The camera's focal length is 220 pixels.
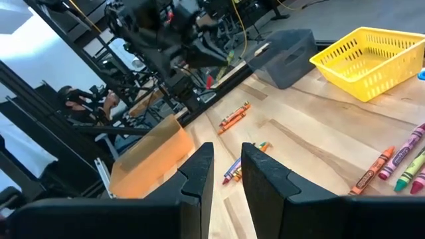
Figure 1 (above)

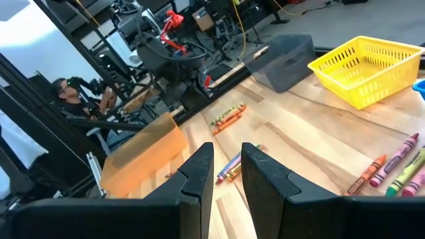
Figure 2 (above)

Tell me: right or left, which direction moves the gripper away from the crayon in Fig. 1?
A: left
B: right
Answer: A: left
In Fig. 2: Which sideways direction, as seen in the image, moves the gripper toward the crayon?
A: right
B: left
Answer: A: right
